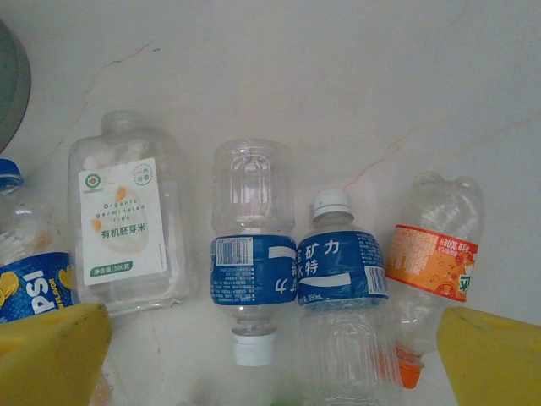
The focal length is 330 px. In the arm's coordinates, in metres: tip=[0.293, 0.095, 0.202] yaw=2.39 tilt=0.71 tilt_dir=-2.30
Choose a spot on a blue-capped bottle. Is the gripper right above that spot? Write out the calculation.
Blue-capped bottle: pixel (24, 283)
Going straight down, the gripper lands at: (277, 301)
Gap right in the image ≈ -0.176 m
Gap up in the image ≈ 0.009 m
Image right, in the arm's axes = (cos(yaw), sin(yaw)) = (cos(2.39), sin(2.39)) = (-0.731, 0.683)
Image up, in the arm's axes = (-sin(yaw), cos(yaw)) = (-0.683, -0.731)
Move = gap right × image right + gap up × image up = -0.176 × (-0.731, 0.683) + 0.009 × (-0.683, -0.731) = (0.123, -0.127) m
New position = tip + move = (0.293, 0.095) + (0.123, -0.127) = (0.416, -0.032) m
Length of the move = √(0.123² + (-0.127)²) = 0.177 m
Lined up (within 0.02 m)? 0.177 ≥ 0.02, so no
